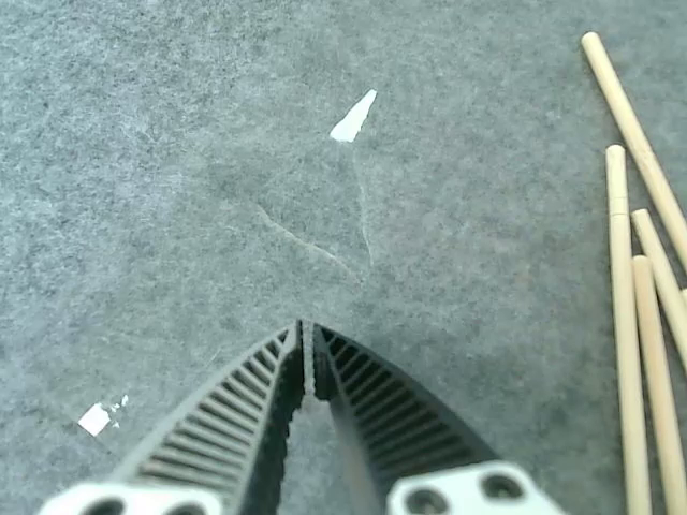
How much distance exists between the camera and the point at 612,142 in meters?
0.172

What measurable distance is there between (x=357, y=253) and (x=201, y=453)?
3.58 inches

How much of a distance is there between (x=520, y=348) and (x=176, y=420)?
0.349 ft

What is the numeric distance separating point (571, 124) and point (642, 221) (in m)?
0.042

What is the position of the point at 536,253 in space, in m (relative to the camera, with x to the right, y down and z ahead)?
(0.064, -0.002, 0.162)

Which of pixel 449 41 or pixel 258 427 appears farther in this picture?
pixel 449 41

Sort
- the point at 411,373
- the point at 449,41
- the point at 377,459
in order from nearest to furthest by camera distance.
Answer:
1. the point at 377,459
2. the point at 411,373
3. the point at 449,41

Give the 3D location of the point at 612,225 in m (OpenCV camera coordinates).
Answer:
(0.089, -0.011, 0.162)

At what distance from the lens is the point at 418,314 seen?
0.158 meters

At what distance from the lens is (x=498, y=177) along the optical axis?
170 mm

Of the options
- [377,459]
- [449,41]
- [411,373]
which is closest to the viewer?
[377,459]

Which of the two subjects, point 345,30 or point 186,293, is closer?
point 186,293

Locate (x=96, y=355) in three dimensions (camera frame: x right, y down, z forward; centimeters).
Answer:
(-8.0, 3.1, 15.7)

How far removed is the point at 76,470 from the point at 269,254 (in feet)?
0.287

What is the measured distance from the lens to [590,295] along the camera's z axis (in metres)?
0.158

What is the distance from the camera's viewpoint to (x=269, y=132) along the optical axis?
178mm

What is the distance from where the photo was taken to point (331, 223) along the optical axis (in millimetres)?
168

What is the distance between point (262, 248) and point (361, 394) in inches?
3.02

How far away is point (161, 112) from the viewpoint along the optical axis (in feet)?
0.599

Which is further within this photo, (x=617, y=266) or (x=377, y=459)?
(x=617, y=266)

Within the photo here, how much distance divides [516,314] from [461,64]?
9.5 centimetres

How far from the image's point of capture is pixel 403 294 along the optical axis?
16.0cm

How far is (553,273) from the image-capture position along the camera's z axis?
0.160 m
